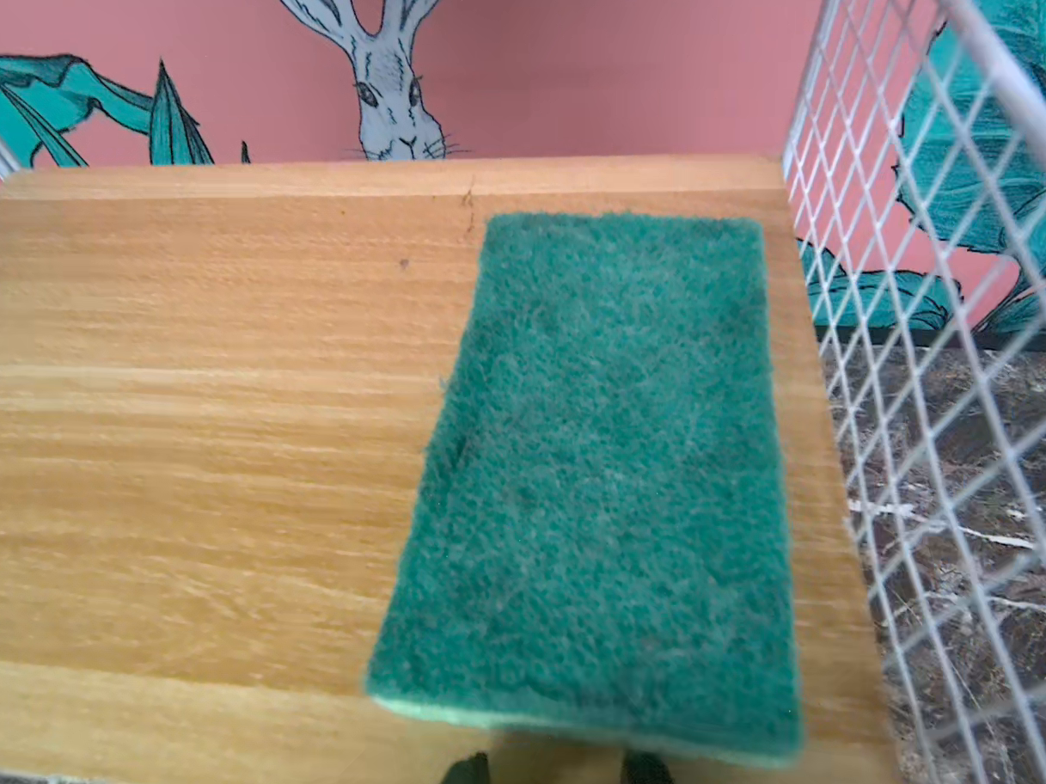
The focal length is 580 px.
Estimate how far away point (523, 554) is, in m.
0.102
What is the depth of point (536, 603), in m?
0.097
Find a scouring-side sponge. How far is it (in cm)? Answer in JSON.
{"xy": [602, 478], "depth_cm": 10.8}
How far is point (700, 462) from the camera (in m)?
0.108
